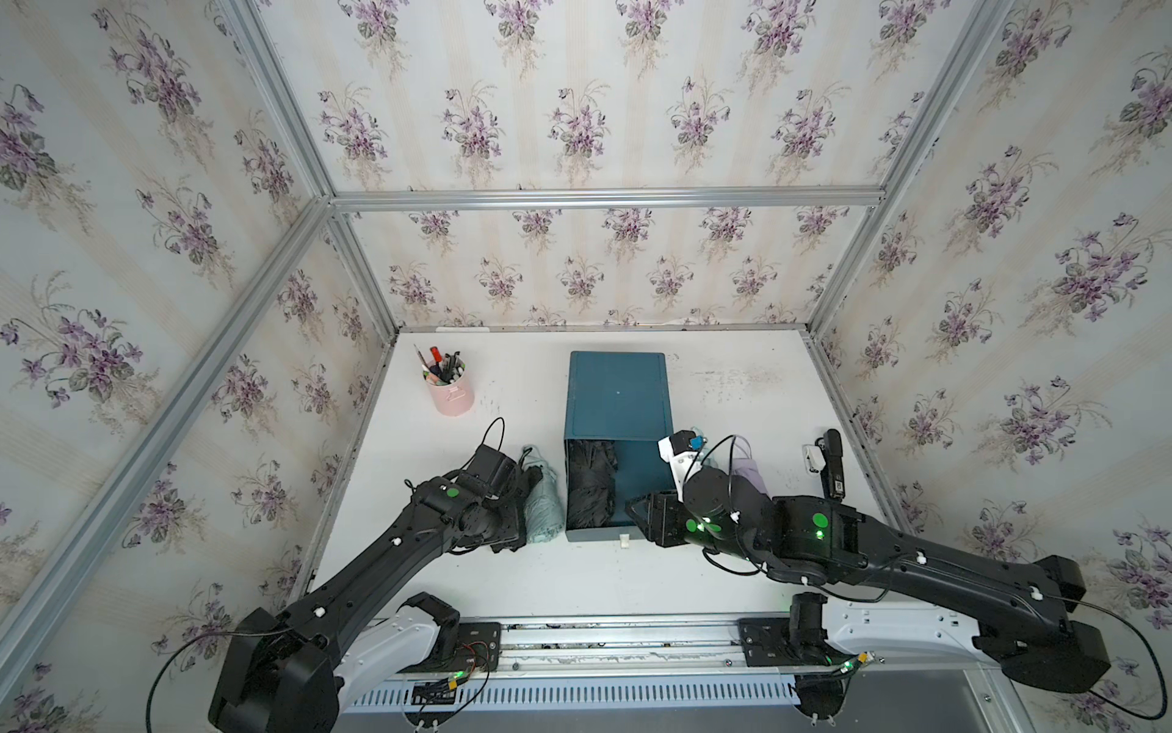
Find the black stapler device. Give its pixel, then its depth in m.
(824, 458), 0.939 m
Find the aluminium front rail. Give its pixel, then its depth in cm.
(524, 649), 76.2 cm
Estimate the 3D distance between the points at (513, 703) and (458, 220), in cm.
94.7
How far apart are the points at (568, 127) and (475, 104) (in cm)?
18.1
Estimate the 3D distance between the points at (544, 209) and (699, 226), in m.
0.367
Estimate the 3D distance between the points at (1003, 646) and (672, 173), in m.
0.893
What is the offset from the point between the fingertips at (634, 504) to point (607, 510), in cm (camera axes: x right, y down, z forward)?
-3.9, 2.2, 3.9
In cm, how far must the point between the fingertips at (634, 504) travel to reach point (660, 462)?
9.1
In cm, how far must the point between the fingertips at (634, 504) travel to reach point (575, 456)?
13.8
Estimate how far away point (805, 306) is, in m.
1.242
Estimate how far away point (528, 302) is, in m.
1.213
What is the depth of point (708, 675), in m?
0.729
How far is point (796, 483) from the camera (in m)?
0.944
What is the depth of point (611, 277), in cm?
115.6
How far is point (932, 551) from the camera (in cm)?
44.1
